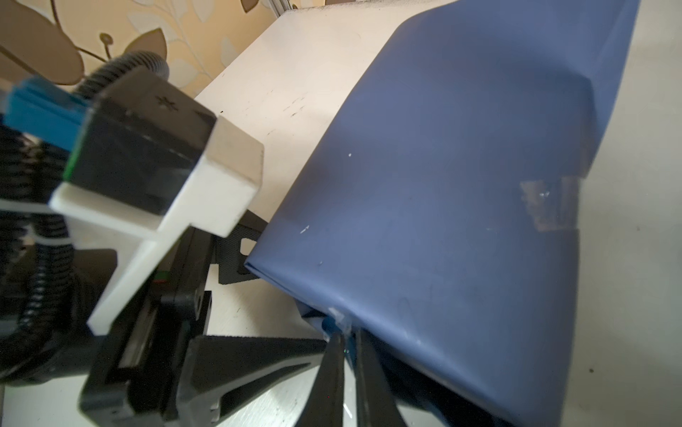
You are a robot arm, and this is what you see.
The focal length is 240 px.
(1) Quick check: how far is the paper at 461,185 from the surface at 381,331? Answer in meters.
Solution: 0.068 m.
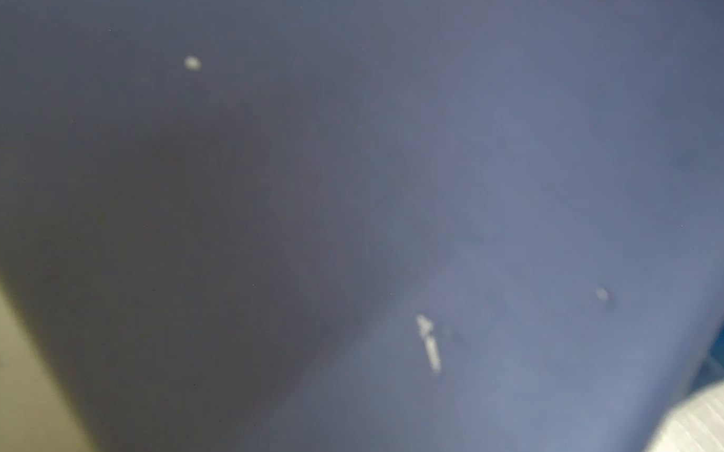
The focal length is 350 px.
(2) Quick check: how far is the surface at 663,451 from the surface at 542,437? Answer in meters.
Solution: 0.090 m.
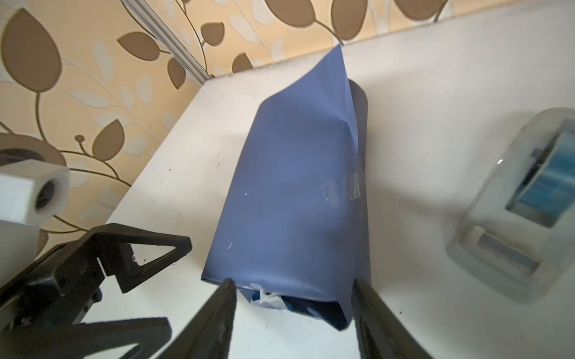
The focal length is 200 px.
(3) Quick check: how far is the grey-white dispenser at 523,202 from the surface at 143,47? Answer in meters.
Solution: 0.832 m.
